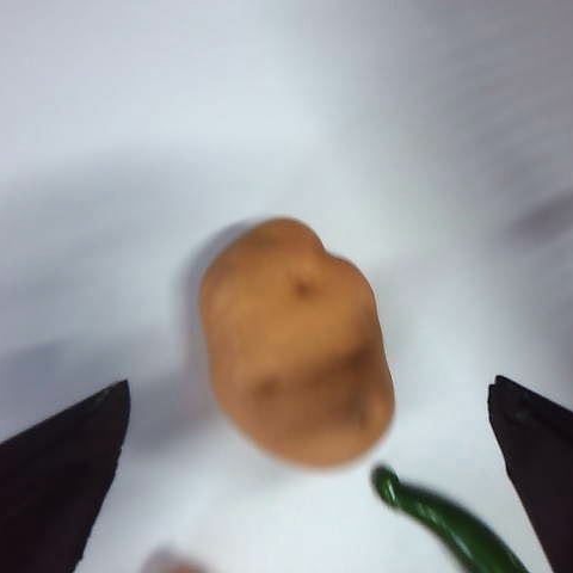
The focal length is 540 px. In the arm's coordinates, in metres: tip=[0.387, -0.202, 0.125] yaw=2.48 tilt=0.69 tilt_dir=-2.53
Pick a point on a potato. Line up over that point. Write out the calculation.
Potato: at (295, 340)
Spot straight below the gripper: (280, 411)
Offset right in the image ≈ 0.004 m
Offset up in the image ≈ 0.022 m
Image right, in the arm's axes = (cos(yaw), sin(yaw)) = (cos(2.48), sin(2.48)) = (-0.789, 0.614)
Image up, in the arm's axes = (-sin(yaw), cos(yaw)) = (-0.614, -0.789)
Move = offset right × image right + offset up × image up = 0.004 × (-0.789, 0.614) + 0.022 × (-0.614, -0.789) = (-0.017, -0.015) m
New position = tip + move = (0.387, -0.202) + (-0.017, -0.015) = (0.370, -0.217) m
Distance to move = √((-0.017)² + (-0.015)²) = 0.023 m
Lined up to begin with (within 0.02 m)? 0.023 ≥ 0.02, so no
